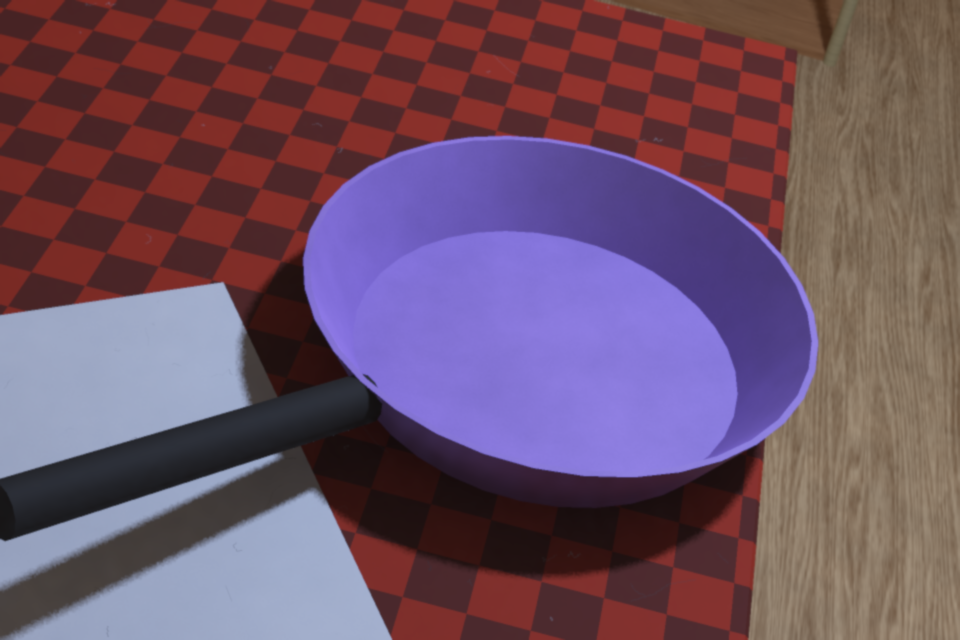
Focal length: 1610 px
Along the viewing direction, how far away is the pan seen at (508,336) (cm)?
77.2

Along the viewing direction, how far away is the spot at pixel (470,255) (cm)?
81.4

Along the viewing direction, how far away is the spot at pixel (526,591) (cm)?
65.9

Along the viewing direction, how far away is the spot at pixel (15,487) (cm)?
55.9

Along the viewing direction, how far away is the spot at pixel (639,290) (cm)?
81.5

